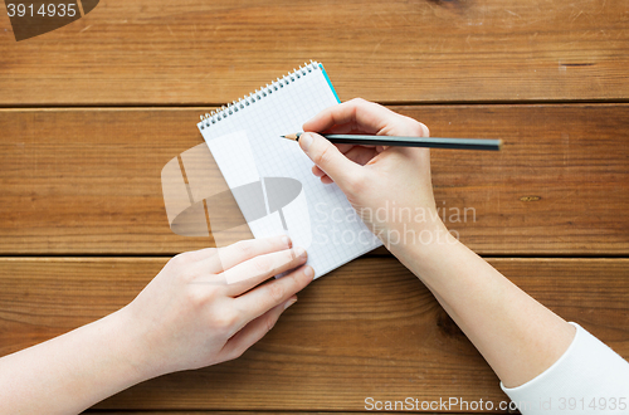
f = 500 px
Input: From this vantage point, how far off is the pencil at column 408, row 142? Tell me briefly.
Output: Approximately 0.350 m.
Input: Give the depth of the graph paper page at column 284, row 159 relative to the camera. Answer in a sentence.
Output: It's roughly 0.430 m from the lens.
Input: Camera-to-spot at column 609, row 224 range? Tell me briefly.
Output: 0.427 m, roughly.
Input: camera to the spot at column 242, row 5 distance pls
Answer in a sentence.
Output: It's roughly 0.437 m from the lens.
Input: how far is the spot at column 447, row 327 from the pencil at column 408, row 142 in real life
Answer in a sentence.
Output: That's roughly 0.173 m.
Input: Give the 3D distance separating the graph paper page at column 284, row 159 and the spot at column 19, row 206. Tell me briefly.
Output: Looks like 0.238 m.
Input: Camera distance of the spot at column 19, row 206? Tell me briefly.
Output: 0.436 m from the camera.
